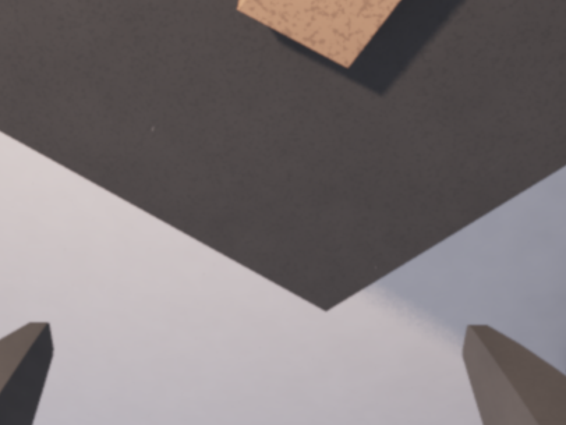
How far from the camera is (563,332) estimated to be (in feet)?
6.37

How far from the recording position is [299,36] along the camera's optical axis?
1.406 ft

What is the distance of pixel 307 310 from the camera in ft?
6.36

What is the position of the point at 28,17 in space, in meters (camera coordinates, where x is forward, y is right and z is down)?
(0.457, -0.177, -0.136)

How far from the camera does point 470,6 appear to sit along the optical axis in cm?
43.5

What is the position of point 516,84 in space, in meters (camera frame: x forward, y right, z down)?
(0.476, 0.165, -0.090)

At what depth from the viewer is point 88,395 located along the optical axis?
94.97 inches

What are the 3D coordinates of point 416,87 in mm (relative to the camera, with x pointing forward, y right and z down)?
(482, 95, -90)

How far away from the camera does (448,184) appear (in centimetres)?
54.9

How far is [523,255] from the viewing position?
1709 mm

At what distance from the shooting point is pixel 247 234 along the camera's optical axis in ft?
2.00

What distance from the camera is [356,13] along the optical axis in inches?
16.31
